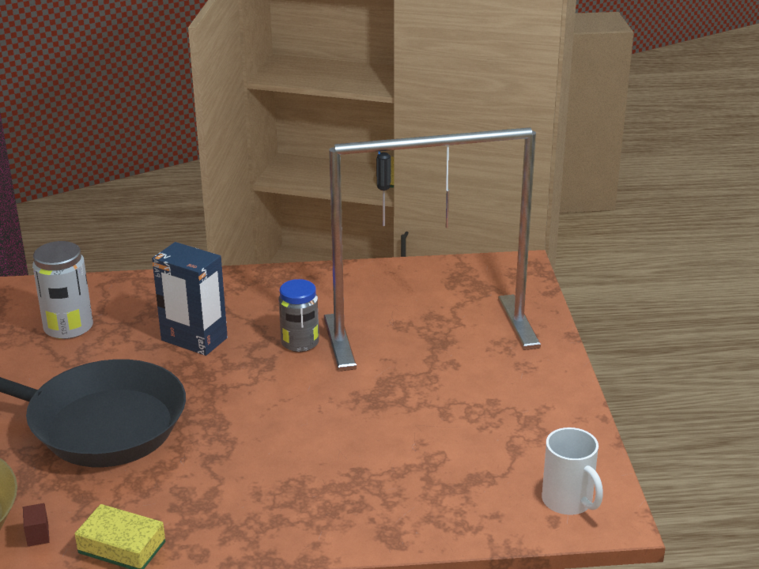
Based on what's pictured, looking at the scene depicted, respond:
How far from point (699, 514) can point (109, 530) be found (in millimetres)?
1716

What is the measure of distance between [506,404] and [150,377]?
0.57 metres

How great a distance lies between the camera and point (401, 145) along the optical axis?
197.4cm

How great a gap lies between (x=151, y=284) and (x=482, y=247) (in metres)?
0.77

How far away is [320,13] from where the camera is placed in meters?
2.76

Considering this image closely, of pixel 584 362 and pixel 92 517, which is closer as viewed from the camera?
pixel 92 517

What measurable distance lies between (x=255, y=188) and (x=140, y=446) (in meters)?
1.07

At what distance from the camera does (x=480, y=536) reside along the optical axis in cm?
175.2

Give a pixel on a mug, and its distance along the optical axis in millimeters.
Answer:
[571,472], 1748 millimeters

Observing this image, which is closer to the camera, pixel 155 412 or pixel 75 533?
pixel 75 533

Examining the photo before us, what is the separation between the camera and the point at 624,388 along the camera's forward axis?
342.6cm

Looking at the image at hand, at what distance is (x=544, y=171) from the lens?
8.572 feet

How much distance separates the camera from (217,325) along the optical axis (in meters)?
2.13

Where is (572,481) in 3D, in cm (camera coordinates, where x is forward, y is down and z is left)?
(175.7, 27.3, -26.6)

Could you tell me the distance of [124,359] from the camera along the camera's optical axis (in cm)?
203.9

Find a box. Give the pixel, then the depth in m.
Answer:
(190, 298), 2.079 m

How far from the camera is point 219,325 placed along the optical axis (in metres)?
2.14

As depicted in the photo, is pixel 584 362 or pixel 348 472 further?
pixel 584 362

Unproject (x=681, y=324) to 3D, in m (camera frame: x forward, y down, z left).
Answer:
(3.693, 0.116, -0.876)
